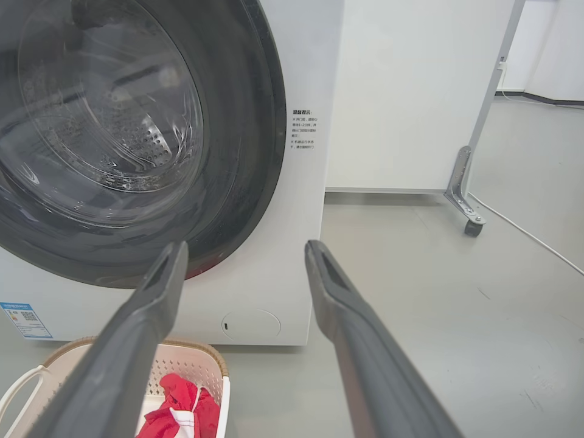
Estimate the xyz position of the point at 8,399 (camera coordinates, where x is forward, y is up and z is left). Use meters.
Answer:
(0.328, -0.240, 0.377)

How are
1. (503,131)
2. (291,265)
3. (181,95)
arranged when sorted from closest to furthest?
(181,95) → (291,265) → (503,131)

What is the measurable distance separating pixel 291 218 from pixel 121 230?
251 millimetres

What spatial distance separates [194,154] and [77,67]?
0.181m

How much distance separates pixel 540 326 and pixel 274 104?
2.557 feet

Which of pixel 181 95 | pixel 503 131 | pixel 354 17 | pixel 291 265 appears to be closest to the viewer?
pixel 181 95

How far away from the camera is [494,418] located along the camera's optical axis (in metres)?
0.517

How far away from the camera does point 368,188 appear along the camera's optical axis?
1.124m

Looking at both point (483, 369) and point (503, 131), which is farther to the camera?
point (503, 131)

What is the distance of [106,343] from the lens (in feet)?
0.212

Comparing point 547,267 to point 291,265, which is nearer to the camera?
point 291,265

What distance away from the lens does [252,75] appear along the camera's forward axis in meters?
0.327

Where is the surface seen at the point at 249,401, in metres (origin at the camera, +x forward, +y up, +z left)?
(0.513, -0.332, 0.077)

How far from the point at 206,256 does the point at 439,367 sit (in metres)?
0.514

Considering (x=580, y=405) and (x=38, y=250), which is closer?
(x=38, y=250)

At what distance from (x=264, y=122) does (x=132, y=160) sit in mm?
215

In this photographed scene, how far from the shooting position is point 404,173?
110.1cm

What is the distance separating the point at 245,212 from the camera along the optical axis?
402mm

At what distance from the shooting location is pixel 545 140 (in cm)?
195.5

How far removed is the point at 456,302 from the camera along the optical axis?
2.518ft

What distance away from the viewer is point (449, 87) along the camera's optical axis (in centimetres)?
96.8

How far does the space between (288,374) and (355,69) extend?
0.844 metres

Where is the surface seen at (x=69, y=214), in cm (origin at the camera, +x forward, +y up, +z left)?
(40.4, 0.8, 32.7)
